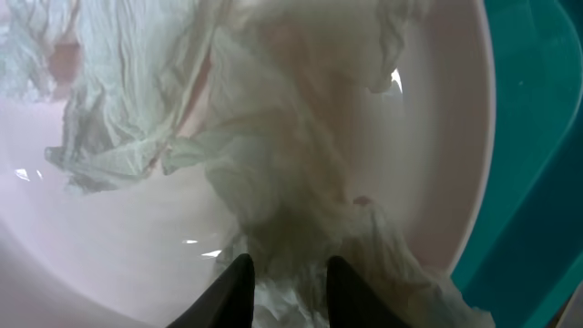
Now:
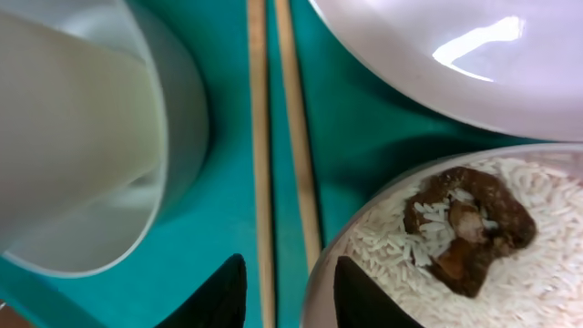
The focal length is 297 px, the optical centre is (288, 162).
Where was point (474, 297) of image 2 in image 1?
out of view
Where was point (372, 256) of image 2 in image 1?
out of view
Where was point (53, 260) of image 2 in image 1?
out of view
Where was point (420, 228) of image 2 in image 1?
out of view
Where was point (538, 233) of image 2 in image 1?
out of view
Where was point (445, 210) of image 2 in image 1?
out of view
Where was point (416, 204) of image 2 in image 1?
out of view
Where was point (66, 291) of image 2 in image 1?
out of view
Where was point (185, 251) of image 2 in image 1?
out of view
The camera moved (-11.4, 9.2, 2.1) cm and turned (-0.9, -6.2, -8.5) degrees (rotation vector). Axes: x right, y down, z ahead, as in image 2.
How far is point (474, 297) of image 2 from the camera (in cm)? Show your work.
In image 1: out of view, so can't triangulate
Depth by eye: about 10.5 cm
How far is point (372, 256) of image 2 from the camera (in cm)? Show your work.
In image 1: out of view, so can't triangulate
Depth by eye: about 11.5 cm
